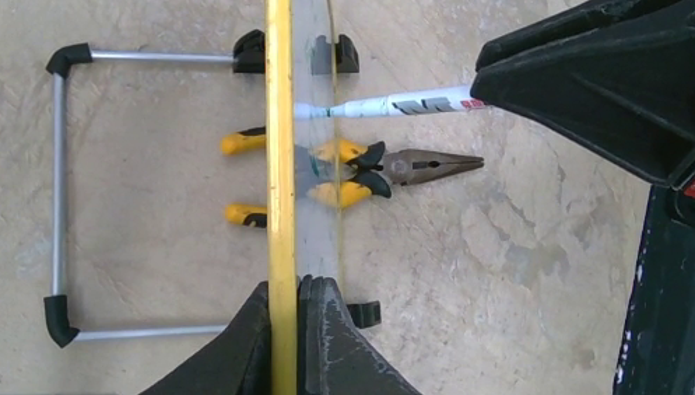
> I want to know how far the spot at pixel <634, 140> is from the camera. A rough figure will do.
22 cm
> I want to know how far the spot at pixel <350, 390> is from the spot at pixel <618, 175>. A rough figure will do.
39 cm
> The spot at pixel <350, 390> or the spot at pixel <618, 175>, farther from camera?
the spot at pixel <618, 175>
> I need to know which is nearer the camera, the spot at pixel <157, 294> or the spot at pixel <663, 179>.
the spot at pixel <663, 179>
